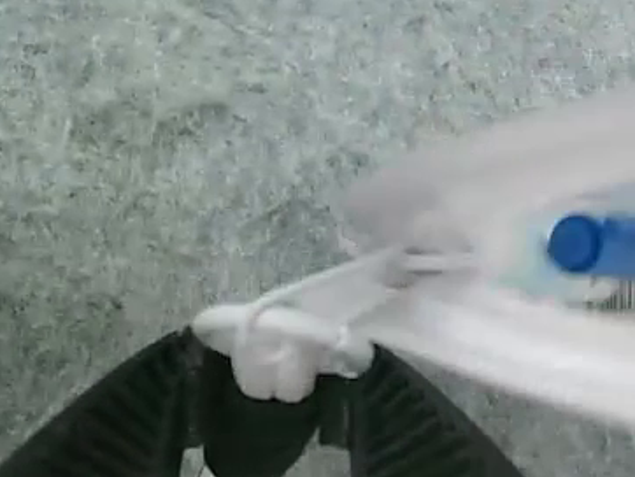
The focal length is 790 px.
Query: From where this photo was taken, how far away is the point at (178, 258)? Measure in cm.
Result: Approximately 22.7 centimetres.
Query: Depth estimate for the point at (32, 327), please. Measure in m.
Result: The depth is 0.206 metres.
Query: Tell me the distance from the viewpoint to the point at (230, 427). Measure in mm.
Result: The depth is 123 millimetres.
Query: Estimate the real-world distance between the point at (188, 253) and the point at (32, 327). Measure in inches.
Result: Around 1.8 inches.
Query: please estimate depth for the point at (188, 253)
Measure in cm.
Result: 22.9 centimetres.
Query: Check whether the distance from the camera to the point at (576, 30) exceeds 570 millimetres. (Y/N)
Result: N
